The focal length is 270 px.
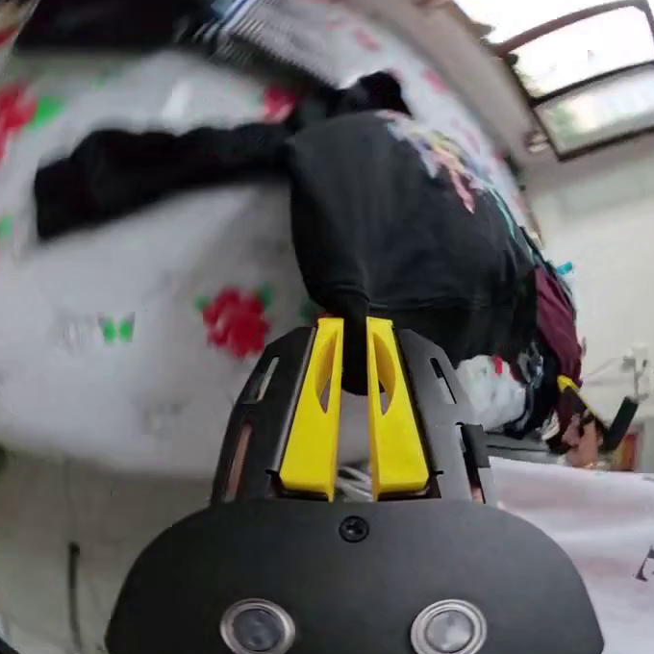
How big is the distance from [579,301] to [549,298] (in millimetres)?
928

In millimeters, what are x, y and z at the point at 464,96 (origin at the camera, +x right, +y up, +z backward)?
(877, 1566, -1257)

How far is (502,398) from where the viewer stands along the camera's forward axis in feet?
2.241

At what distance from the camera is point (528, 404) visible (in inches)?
32.18

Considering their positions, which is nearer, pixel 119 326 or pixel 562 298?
pixel 119 326

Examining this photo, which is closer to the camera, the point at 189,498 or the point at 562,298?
the point at 189,498

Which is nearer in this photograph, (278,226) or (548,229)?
(278,226)

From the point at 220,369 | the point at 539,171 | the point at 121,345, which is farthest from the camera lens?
the point at 539,171

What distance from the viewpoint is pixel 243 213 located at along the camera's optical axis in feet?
1.058

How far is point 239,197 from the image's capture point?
322 mm

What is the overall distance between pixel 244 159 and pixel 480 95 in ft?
6.485

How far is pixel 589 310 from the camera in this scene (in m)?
1.247

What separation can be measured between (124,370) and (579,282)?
223.5 centimetres

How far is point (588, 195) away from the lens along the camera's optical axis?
1227mm

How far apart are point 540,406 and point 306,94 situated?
1.229 metres

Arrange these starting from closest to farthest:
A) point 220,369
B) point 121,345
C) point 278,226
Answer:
point 121,345 → point 220,369 → point 278,226

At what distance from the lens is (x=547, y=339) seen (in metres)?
0.800

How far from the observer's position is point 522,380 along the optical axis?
805mm

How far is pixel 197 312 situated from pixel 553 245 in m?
2.260

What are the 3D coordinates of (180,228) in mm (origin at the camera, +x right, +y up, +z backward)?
(-170, 109, -274)

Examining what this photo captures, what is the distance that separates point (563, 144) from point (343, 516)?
7.940 ft

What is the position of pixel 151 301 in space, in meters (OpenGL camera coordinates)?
(-0.180, 0.024, -0.245)

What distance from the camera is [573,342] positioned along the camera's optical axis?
80.2 centimetres
